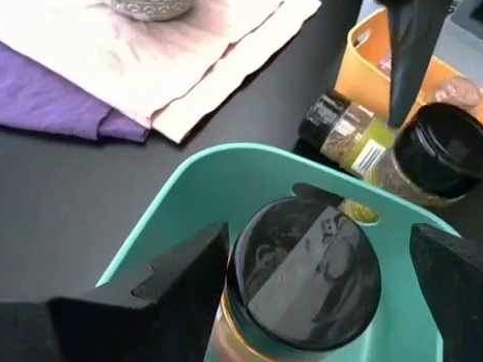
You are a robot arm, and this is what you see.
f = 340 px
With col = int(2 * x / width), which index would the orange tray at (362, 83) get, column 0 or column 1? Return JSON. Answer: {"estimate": "column 1"}
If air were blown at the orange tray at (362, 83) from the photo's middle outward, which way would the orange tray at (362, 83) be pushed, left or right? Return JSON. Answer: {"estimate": "right"}
